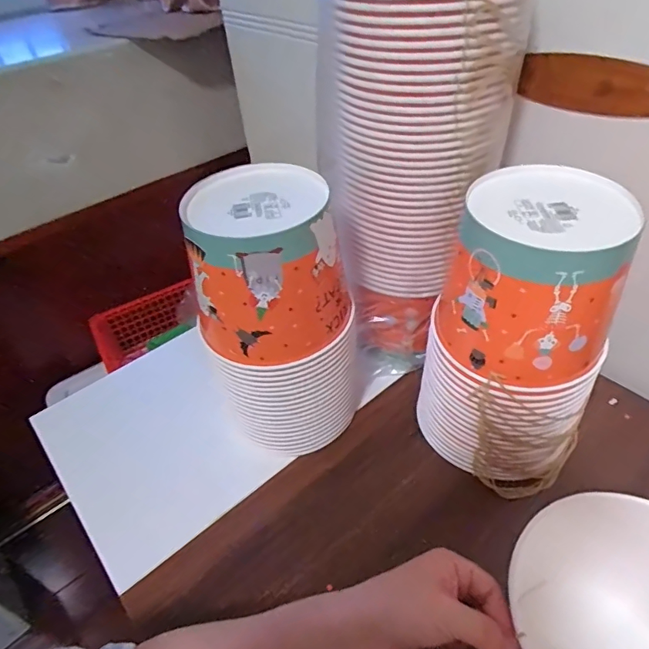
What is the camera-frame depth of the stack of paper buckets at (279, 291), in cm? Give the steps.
Edges: (243, 164), (305, 454)
Physical size across the view ≈ 31.2 cm
Apparent size = √((305 - 243)² + (454 - 164)²) = 297 px
Focal length ≈ 480 px
Depth = focal length · physical size / apparent size = 480 · 31.2 / 297 = 50.4 cm
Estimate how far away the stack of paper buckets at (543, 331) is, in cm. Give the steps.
Edges: (585, 170), (491, 489)
Physical size across the view ≈ 32.6 cm
Apparent size = √((585 - 491)² + (489 - 170)²) = 333 px
Depth = focal length · physical size / apparent size = 480 · 32.6 / 333 = 47.0 cm
